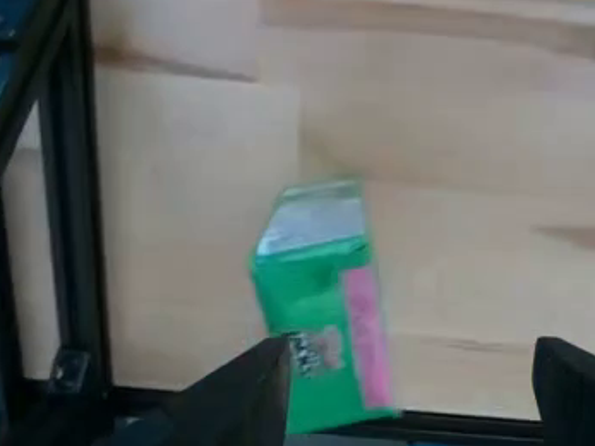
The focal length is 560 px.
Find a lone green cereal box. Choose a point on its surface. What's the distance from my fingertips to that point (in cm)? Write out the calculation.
Where the fingertips would meet: pixel (420, 364), depth ~ 11.0 cm
Lone green cereal box: pixel (319, 304), depth ~ 19.2 cm
Forward = object depth - fingertip depth = 19.2 - 11.0 = 8.2 cm
Right of the fingertips ~ -2.7 cm
Down from the fingertips ~ -0.6 cm
Total distance = sqrt(forward**2 + right**2 + down**2) = sqrt(8.2**2 + (-2.7)**2 + (-0.6)**2) = 8.7 cm
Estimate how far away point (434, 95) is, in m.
0.287
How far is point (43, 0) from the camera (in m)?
0.236
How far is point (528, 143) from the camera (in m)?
0.294
